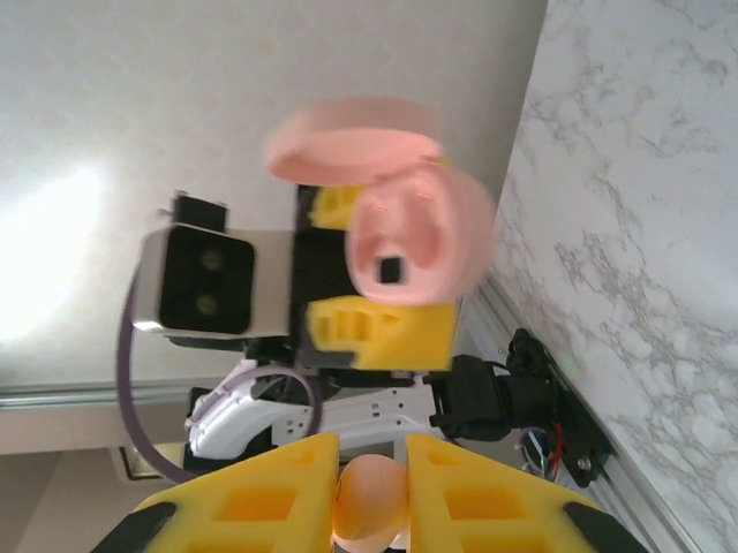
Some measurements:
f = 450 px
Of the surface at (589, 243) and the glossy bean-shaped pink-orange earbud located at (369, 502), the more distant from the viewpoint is the surface at (589, 243).
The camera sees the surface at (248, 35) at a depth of 56 centimeters.
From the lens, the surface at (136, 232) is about 66 centimeters away.
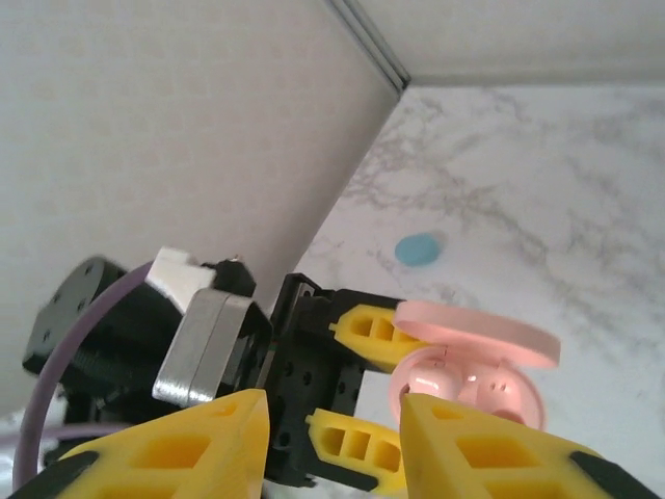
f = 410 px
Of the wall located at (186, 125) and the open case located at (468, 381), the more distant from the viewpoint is the wall.
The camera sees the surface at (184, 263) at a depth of 17 centimeters.
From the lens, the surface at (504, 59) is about 64 centimeters away.
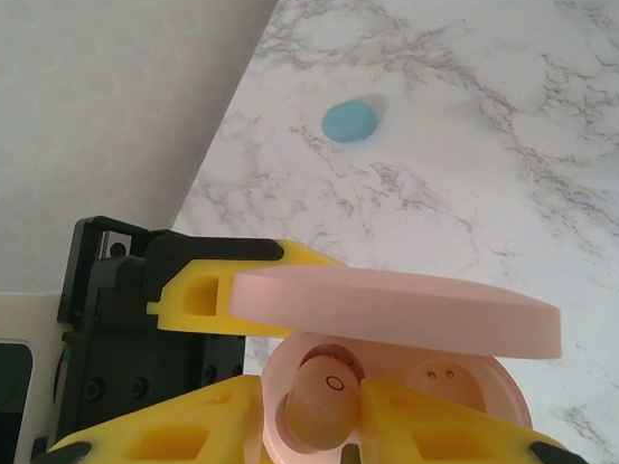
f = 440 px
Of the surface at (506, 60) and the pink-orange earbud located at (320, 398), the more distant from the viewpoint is the surface at (506, 60).
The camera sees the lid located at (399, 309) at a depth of 6 centimeters.
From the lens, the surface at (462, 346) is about 6 centimeters away.
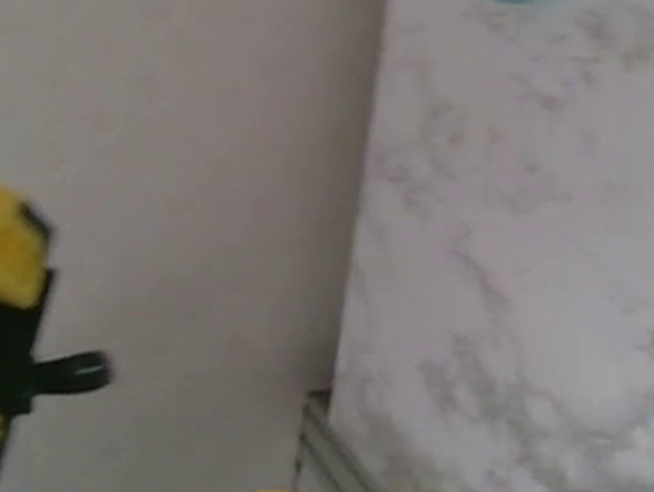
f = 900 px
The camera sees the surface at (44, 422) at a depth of 82 centimeters.
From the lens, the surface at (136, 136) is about 79 centimeters away.
